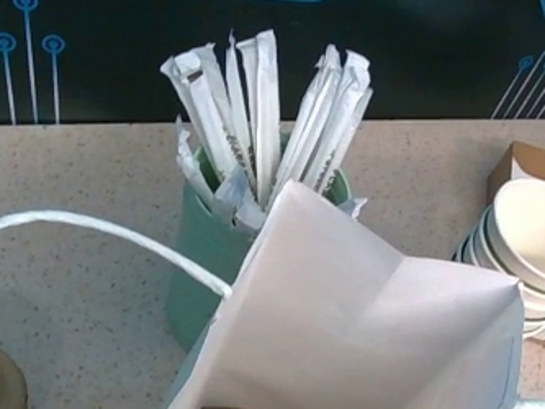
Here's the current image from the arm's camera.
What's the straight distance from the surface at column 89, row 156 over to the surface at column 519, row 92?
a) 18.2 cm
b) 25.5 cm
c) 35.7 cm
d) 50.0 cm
d)
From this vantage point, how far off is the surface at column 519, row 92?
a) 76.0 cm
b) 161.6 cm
a)
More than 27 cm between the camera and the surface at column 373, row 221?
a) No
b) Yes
b)
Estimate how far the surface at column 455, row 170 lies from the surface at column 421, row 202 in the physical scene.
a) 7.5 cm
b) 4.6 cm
a)
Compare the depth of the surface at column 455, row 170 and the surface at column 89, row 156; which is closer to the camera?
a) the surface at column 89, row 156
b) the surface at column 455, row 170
a)
